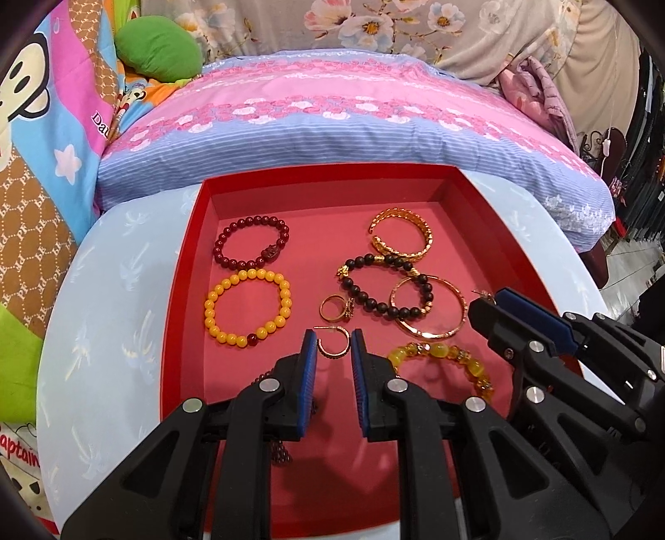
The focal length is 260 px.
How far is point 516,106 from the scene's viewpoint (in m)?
0.68

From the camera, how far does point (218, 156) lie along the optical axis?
284 mm

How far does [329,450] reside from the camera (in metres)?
0.12

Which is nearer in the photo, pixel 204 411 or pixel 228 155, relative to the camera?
pixel 204 411

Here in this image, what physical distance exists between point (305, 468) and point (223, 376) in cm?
7.6

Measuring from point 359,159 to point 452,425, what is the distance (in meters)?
0.32

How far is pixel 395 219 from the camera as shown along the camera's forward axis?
0.23m

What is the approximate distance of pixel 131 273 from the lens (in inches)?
7.30

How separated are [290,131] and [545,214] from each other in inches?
14.88

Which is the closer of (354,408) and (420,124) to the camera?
(354,408)

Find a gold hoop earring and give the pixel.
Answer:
(333, 347)

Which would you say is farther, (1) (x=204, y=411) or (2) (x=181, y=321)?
(2) (x=181, y=321)

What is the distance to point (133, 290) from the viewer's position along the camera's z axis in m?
0.17

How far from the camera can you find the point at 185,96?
40.8 cm

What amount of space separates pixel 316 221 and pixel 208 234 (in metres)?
0.10

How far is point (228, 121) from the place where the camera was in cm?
29.4

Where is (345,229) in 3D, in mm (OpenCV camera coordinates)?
(11, -36, 221)

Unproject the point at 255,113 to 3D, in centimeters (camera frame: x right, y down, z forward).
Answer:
(-11.5, -23.4, 31.8)
